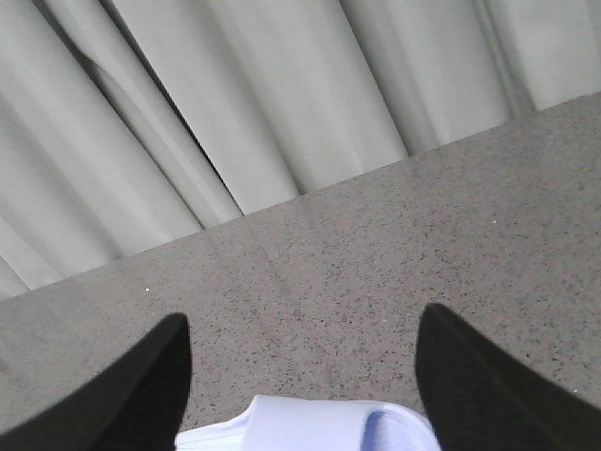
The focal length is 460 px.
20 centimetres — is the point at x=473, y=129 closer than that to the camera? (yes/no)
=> no
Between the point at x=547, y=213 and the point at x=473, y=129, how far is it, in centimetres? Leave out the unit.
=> 21.4
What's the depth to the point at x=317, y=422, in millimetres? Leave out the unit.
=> 301
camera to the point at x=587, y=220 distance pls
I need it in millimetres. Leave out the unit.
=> 401
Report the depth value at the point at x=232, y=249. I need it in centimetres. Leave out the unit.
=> 64.5
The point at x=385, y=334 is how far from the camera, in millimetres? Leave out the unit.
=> 398
